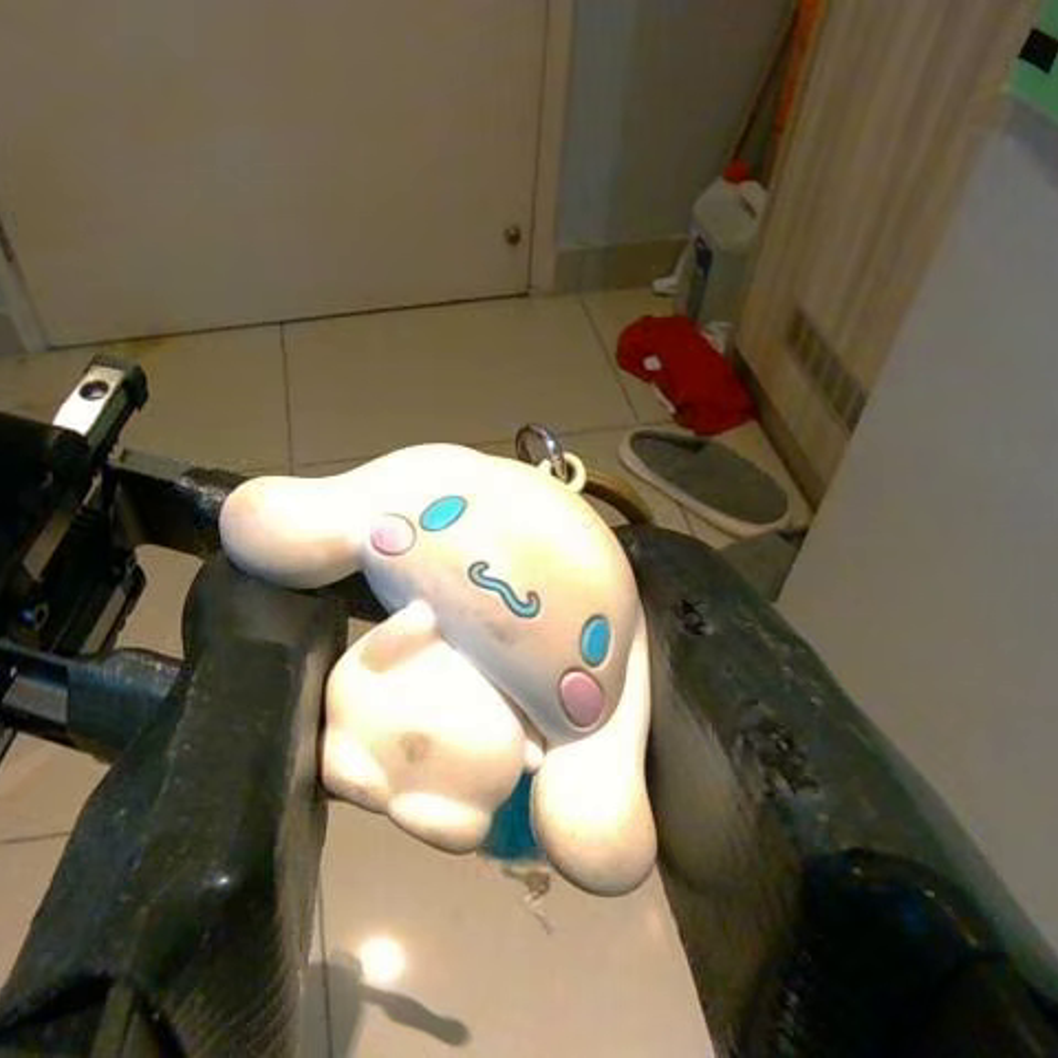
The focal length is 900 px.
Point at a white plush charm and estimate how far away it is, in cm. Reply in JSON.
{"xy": [505, 666], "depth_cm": 8.7}
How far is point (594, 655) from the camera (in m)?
0.08
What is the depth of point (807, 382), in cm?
102.8
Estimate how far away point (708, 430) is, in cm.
115.2
